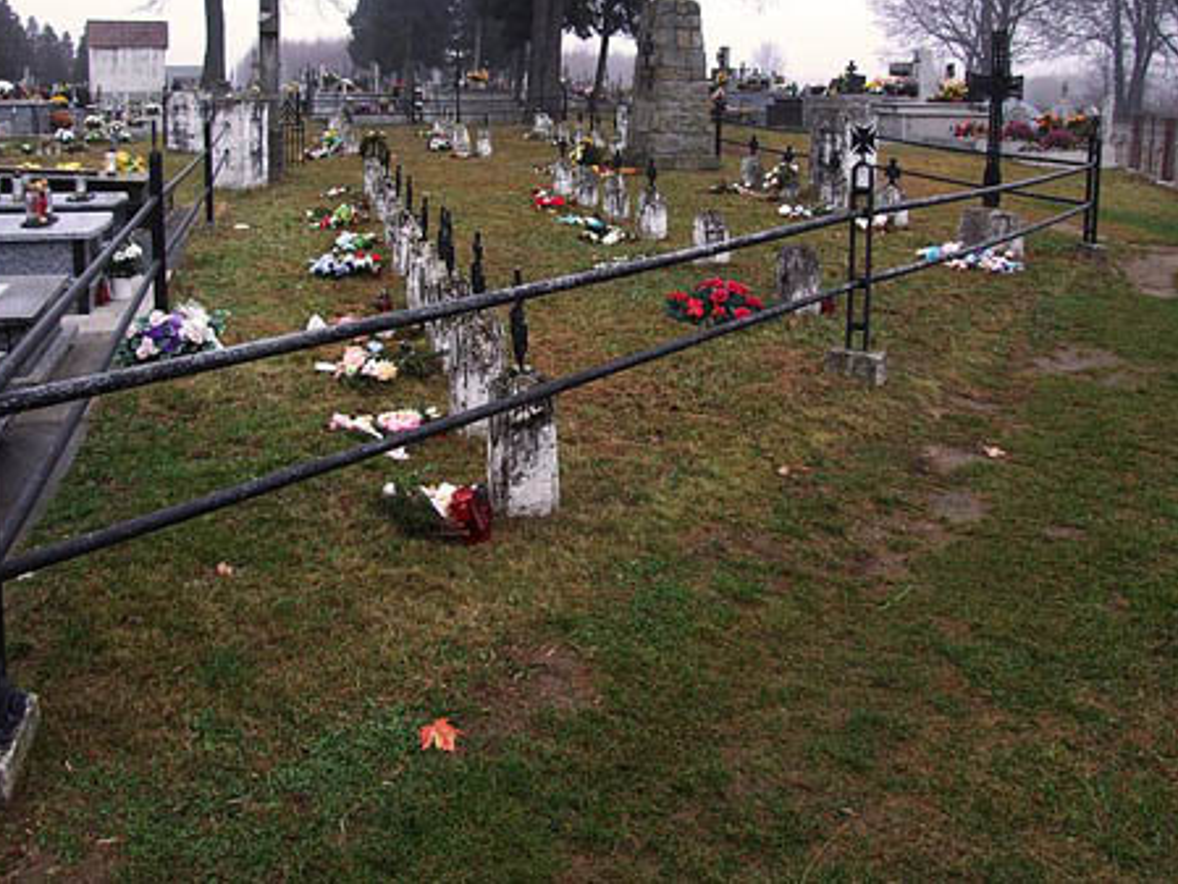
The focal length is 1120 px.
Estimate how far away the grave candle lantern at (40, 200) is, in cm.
888.3
